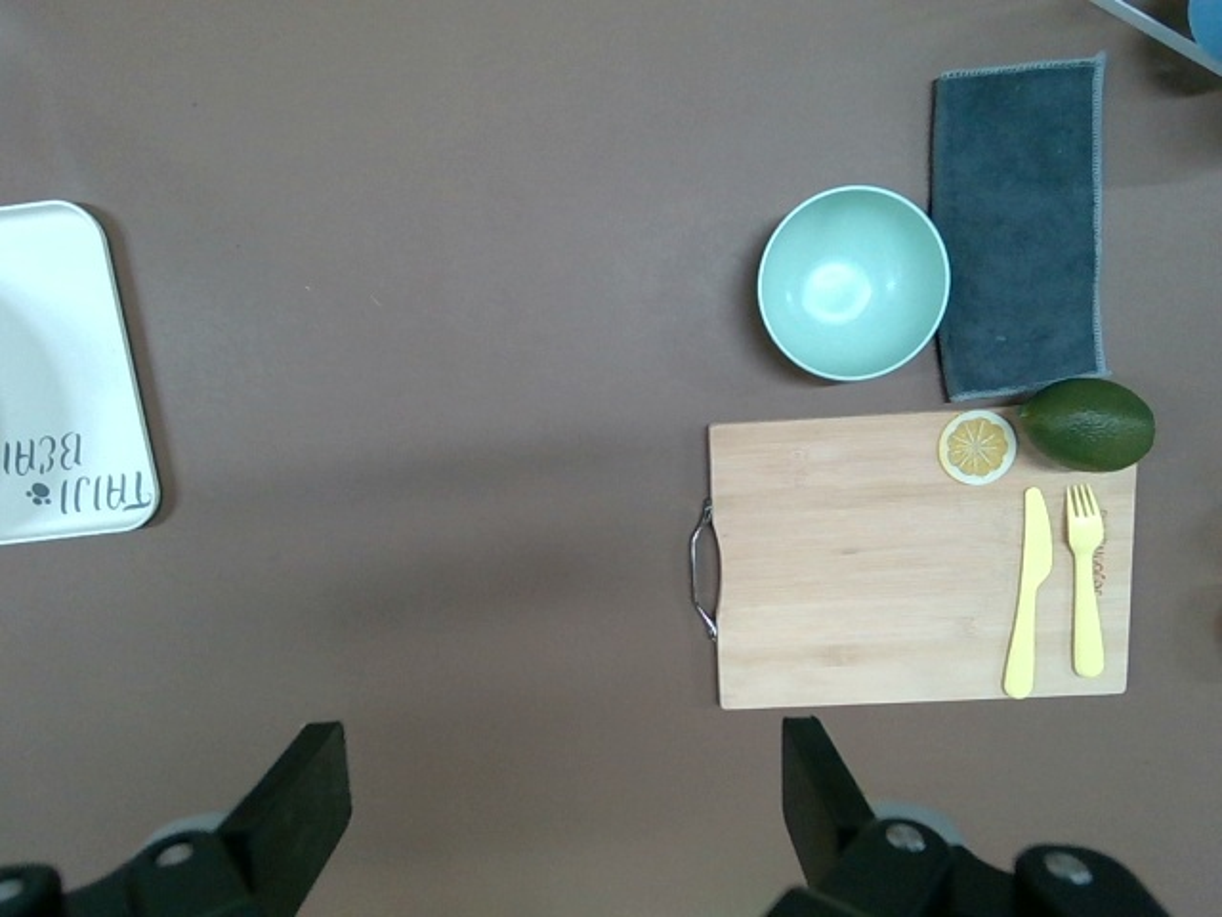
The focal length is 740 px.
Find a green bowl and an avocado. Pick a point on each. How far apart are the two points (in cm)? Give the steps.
Green bowl: at (856, 283), depth ≈ 55.3 cm
Avocado: at (1089, 423), depth ≈ 50.7 cm
Offset across the image ≈ 18.2 cm
Depth offset = 55.3 − 50.7 = 4.6 cm
Straight-line distance = √(offset across the image² + depth offset²) = √(18.2² + 4.6²) = 18.8 cm
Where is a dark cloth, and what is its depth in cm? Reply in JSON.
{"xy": [1020, 228], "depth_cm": 54.8}
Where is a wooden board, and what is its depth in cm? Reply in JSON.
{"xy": [917, 556], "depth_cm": 58.5}
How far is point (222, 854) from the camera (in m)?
0.104
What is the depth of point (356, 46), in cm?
54.9
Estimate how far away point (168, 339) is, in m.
0.589
